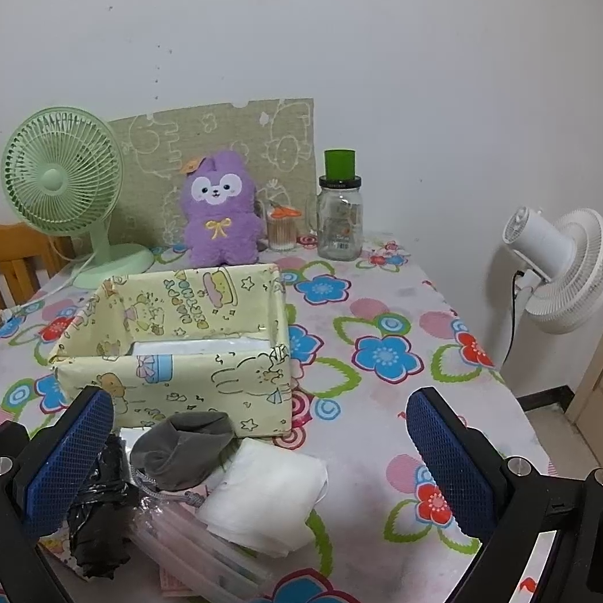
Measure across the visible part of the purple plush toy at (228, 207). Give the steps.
Physical span: about 12.8 cm
Endpoints: (183, 211), (254, 205)
Span in pixels = sqrt((254 - 183)^2 + (211 - 205)^2) = 71 px
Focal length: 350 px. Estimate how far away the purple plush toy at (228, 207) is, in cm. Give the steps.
Distance from the camera = focal length * physical span / span in pixels = 350 * 12.8 / 71 = 63.1 cm
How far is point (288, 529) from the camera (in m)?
0.19
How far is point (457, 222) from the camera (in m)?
0.70
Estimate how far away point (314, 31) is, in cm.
53.6
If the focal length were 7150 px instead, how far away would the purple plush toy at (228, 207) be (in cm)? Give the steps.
Distance from the camera = focal length * physical span / span in pixels = 7150 * 12.8 / 71 = 1289.0 cm
